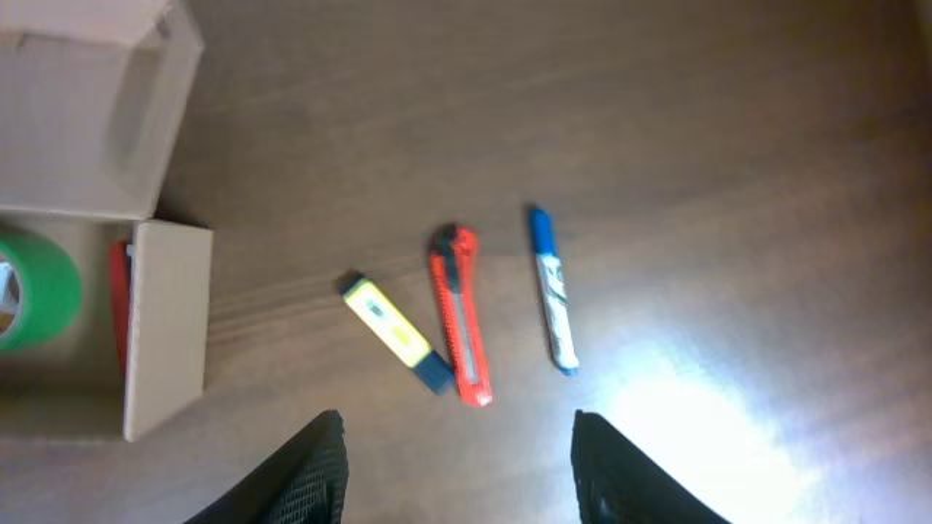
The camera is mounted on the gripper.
Lateral shift needed to align the end effector with the green-edged tape roll? [inches] Return JSON. Count left as positive.

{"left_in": 11.9}

How much lateral travel brings the tool tip in line with the blue marker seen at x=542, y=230? [inches] Return JSON. Count left as positive.

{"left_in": -2.6}

How far forward until the jaws are level with the green-edged tape roll? [inches] Return JSON.

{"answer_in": 9.1}

Forward gap along the tool axis between gripper tips and the blue marker? [inches] Return JSON.

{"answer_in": 11.7}

